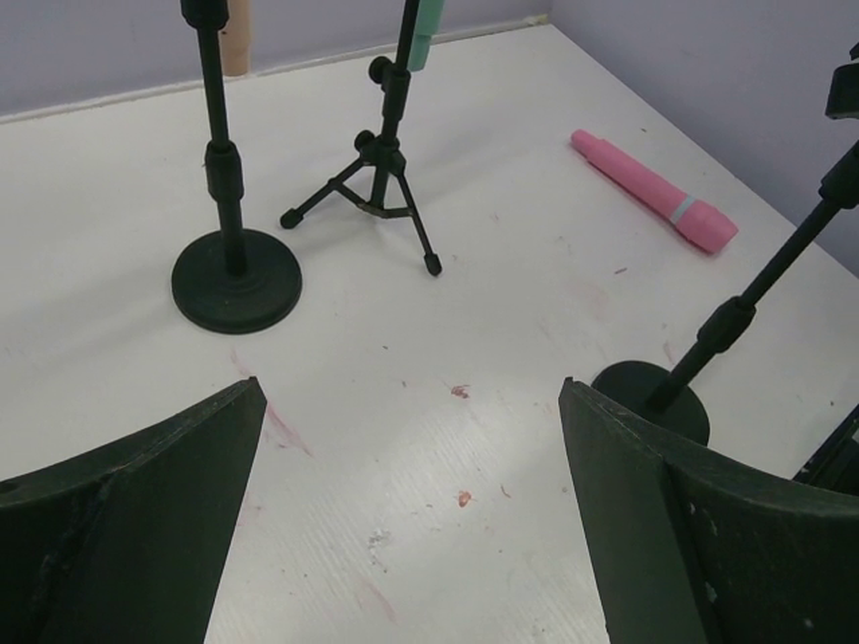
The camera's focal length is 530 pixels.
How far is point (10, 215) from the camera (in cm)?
46.1
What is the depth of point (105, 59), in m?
0.546
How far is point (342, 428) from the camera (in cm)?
41.9
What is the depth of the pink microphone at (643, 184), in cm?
65.8
